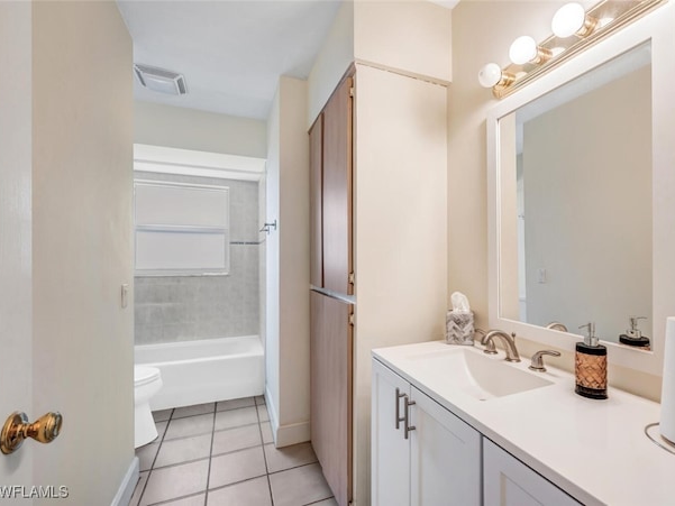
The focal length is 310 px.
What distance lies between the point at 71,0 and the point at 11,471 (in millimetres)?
1473

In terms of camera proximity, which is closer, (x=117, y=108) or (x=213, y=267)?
(x=117, y=108)

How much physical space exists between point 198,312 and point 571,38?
362cm

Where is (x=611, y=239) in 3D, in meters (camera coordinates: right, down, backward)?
(0.86, -0.04, -0.94)

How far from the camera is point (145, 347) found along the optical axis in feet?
10.5

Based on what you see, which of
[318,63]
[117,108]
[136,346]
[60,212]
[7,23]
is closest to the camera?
[7,23]

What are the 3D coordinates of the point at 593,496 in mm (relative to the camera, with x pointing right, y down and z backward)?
(427, 406, -500)

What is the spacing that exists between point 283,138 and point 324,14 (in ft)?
2.62

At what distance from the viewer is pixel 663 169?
2.63 ft

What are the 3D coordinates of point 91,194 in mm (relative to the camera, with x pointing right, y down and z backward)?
(-1030, -245, -1312)

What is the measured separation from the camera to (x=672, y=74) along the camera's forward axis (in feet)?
2.57

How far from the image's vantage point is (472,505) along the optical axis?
2.47ft

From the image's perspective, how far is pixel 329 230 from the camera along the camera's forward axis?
5.68ft

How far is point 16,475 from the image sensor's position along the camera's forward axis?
22.4 inches

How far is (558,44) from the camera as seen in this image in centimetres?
107

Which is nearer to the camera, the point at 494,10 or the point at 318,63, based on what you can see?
the point at 494,10

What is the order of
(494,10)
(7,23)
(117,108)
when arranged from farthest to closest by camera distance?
(117,108), (494,10), (7,23)

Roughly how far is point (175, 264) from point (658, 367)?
3.65m

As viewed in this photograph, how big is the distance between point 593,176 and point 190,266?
3469 millimetres

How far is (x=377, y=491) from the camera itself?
1.23 m

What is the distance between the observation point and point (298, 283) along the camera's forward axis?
2234 millimetres

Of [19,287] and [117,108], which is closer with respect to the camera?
[19,287]

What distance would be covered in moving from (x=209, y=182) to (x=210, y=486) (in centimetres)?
281
